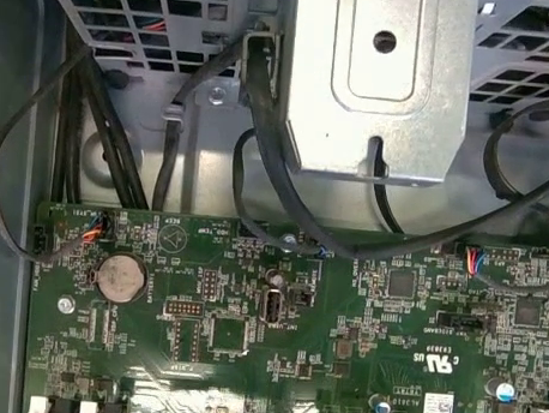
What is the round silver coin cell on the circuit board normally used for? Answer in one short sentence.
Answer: It keeps the clock and settings powered when the main power is off.
Teleop here, how wide is the coin battery located at <122, 277> so I can set the jaws in centimeters? Format: JSON
Answer: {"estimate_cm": 2.0}
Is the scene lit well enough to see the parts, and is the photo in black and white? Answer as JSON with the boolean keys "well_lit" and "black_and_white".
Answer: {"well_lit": true, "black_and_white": false}
Depth to the grey drive cage located at <381, 76>, please. Report lengths in centimeters. Format: JSON
Answer: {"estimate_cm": 12.5}
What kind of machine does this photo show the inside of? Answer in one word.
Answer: Computer
